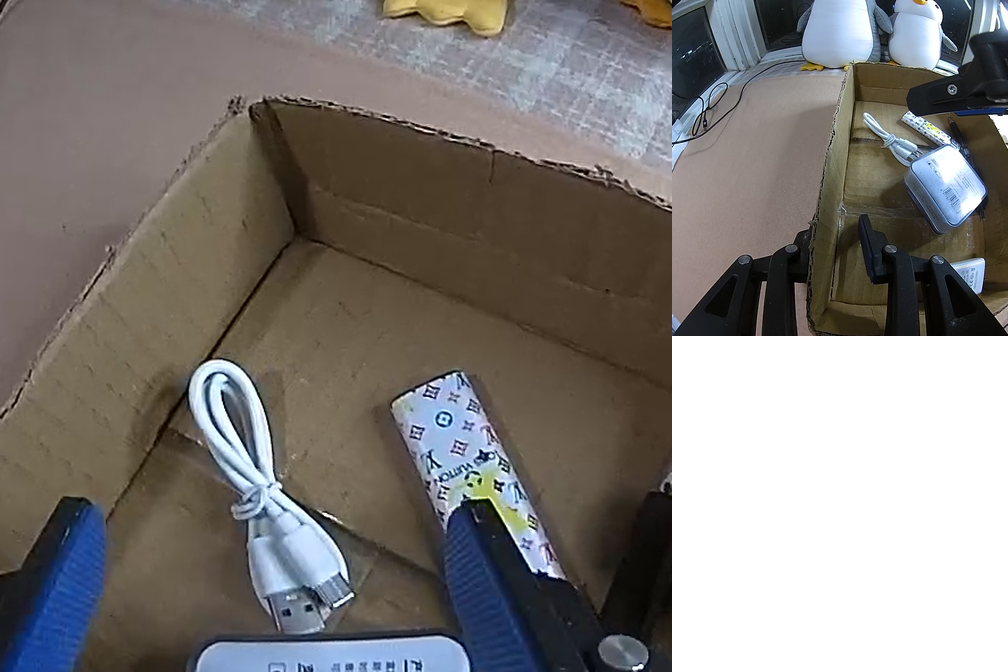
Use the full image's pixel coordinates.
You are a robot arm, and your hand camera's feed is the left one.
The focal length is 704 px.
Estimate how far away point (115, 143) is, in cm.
29.2
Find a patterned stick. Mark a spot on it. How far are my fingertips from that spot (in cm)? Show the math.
Where the fingertips would meet: at (279, 522), depth ≈ 12.9 cm
Patterned stick: at (456, 462), depth ≈ 17.6 cm
Forward = object depth − fingertip depth = 17.6 − 12.9 = 4.7 cm
Right of the fingertips ≈ 4.7 cm
Down from the fingertips ≈ -0.2 cm
Total distance = √(forward² + right² + down²) = √(4.7² + 4.7² + (-0.2)²) = 6.6 cm
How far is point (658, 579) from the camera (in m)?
0.149
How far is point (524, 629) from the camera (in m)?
0.079
